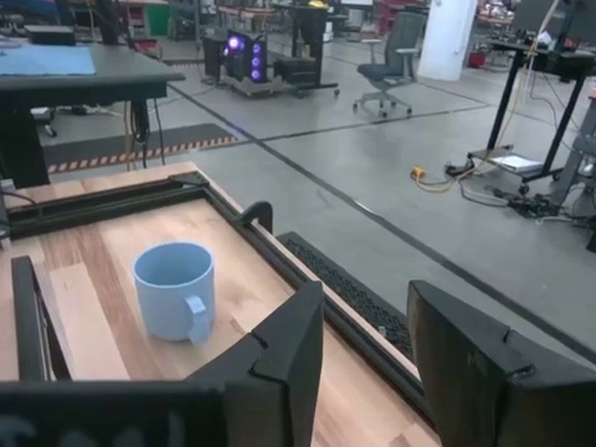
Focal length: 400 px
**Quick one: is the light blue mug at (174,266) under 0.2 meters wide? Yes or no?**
yes

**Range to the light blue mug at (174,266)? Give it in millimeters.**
481 millimeters

